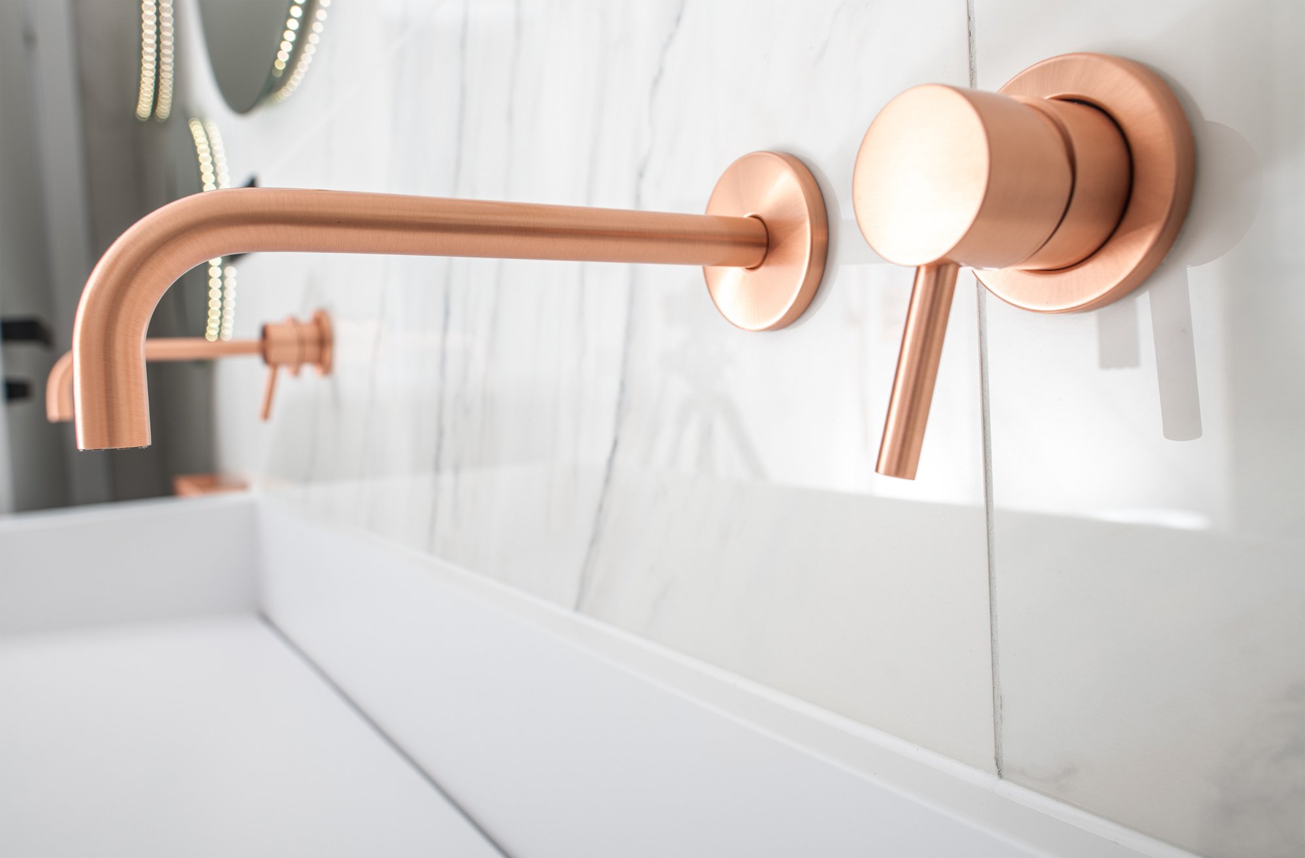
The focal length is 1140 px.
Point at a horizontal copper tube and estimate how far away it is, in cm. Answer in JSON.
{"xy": [344, 229], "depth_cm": 31.6}
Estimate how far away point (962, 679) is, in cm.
39.9
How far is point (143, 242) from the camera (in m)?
0.297
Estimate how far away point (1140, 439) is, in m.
0.339
